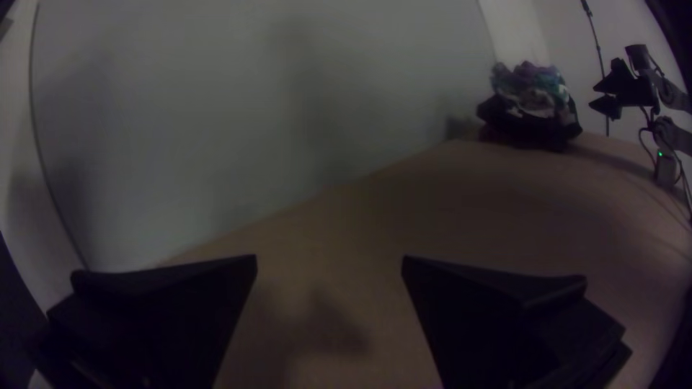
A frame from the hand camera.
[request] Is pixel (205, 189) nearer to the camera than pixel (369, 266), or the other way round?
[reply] pixel (369, 266)
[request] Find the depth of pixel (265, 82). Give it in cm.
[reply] roughly 58.7 cm
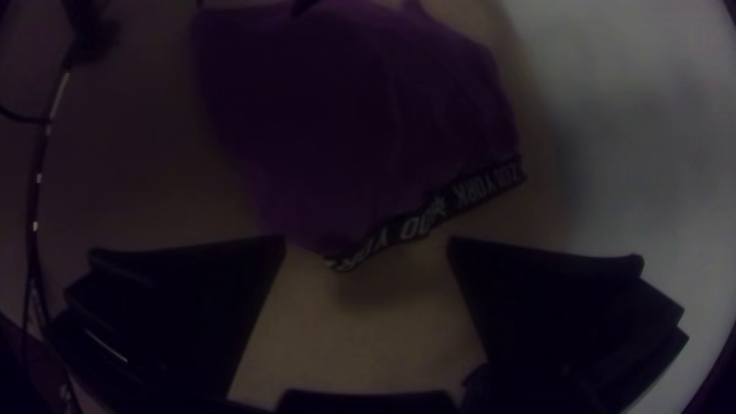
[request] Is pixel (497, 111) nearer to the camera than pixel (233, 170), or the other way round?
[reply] pixel (233, 170)
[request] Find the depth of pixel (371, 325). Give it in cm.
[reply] roughly 18.6 cm
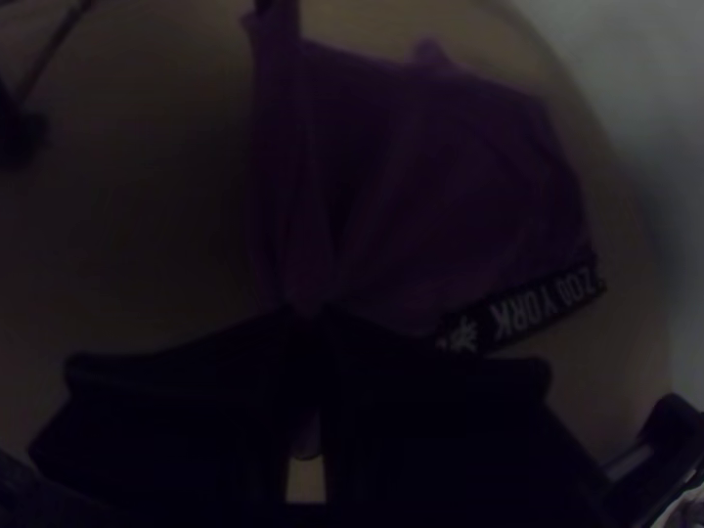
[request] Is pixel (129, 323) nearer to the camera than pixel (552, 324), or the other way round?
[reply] pixel (129, 323)
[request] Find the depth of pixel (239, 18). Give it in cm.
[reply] roughly 22.9 cm
